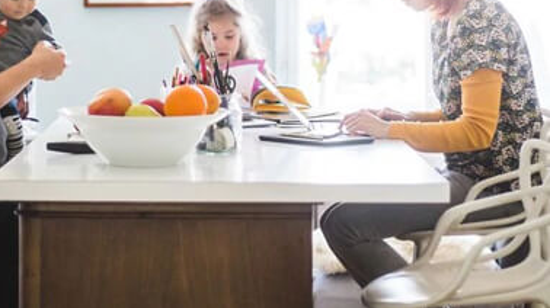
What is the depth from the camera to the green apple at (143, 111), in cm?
167.2
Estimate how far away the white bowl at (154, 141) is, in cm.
164.2
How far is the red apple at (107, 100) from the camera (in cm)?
168.8
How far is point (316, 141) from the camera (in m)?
2.037
